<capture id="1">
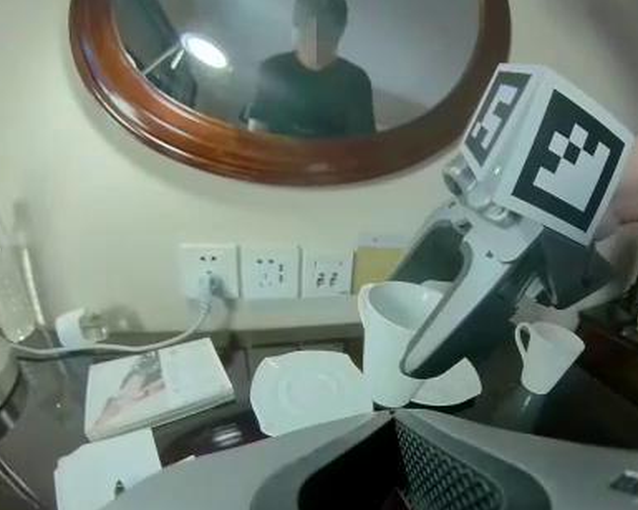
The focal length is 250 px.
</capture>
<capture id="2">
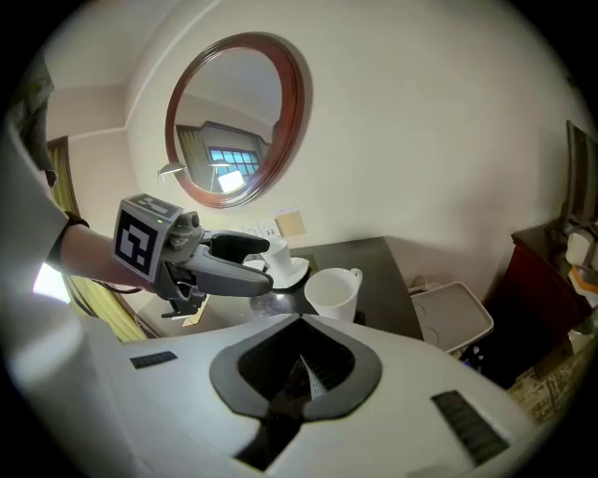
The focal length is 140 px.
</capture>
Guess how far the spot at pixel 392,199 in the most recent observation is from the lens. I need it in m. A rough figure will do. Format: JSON {"answer_m": 0.40}
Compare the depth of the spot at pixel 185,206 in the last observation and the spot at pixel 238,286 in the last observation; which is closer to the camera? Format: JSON {"answer": "spot at pixel 238,286 in the last observation"}
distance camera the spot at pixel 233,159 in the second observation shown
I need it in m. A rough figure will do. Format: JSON {"answer_m": 0.48}
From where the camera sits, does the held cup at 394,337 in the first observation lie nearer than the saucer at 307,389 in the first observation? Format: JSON {"answer": true}
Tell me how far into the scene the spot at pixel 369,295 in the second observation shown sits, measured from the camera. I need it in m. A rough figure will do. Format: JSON {"answer_m": 0.27}
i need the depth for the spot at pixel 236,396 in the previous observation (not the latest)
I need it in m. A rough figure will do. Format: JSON {"answer_m": 0.28}
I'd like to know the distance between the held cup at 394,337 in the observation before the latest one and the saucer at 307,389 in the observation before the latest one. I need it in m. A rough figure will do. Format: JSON {"answer_m": 0.18}
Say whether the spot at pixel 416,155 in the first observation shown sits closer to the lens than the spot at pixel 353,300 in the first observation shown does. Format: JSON {"answer": true}
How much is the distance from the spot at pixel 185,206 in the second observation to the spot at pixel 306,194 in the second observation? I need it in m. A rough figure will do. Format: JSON {"answer_m": 0.76}
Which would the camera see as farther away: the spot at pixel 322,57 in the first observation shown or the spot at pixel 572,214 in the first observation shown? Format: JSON {"answer": "spot at pixel 322,57 in the first observation shown"}
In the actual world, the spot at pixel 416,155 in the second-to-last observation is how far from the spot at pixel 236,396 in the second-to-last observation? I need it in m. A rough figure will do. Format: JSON {"answer_m": 0.45}
